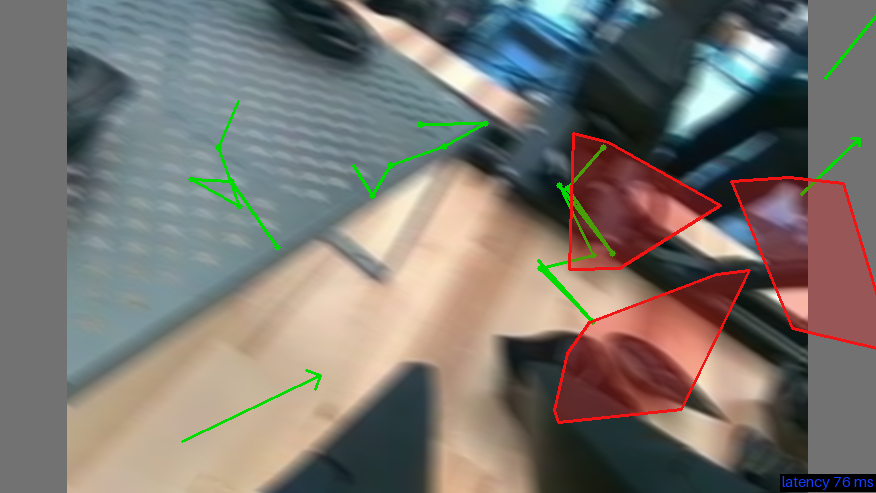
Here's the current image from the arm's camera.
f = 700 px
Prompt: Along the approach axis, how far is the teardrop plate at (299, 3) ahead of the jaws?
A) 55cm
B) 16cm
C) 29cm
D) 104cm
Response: C

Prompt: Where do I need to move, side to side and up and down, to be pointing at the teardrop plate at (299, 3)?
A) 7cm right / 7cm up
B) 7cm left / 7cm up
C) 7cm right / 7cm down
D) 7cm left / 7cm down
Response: B

